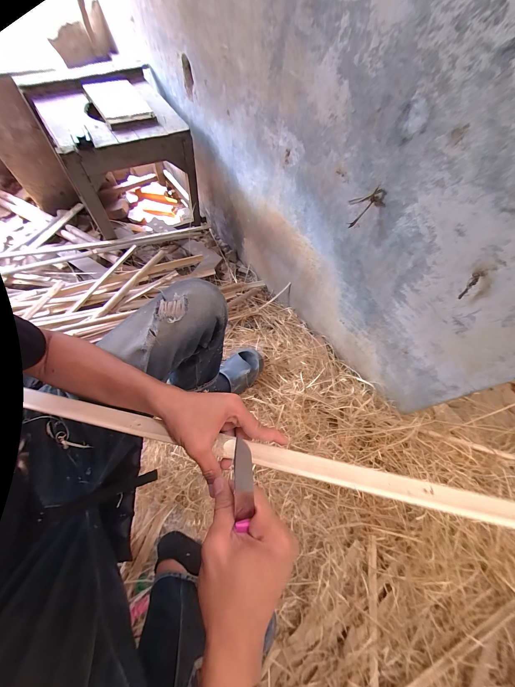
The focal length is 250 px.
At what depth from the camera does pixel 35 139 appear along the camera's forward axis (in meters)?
0.991

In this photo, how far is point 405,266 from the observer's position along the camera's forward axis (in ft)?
1.728

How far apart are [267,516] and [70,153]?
108.5cm

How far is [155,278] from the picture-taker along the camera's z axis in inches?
40.32

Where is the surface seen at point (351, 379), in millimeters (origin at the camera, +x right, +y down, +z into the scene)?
(321, 121, 834)

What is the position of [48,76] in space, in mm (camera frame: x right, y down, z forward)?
(-833, -1066, 979)

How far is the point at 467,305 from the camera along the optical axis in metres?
0.464

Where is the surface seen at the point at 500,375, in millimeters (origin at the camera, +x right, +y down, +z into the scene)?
(476, 62, 479)

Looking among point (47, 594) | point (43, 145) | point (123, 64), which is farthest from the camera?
point (123, 64)

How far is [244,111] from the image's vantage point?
2.213ft

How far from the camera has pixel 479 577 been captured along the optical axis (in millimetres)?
587

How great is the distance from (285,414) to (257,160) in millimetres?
791

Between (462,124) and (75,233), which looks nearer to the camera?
(462,124)

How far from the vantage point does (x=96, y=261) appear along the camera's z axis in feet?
3.462

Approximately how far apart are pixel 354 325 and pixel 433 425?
1.287ft

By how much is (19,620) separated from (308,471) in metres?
0.407

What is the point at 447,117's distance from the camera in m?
0.357

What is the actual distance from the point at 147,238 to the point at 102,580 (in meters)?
1.130

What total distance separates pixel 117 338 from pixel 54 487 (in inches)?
9.85

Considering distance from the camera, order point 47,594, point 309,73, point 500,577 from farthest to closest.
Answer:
1. point 500,577
2. point 309,73
3. point 47,594

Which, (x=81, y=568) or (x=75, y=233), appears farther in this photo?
(x=75, y=233)

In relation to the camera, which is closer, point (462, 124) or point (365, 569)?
point (462, 124)

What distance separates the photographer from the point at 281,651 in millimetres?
547
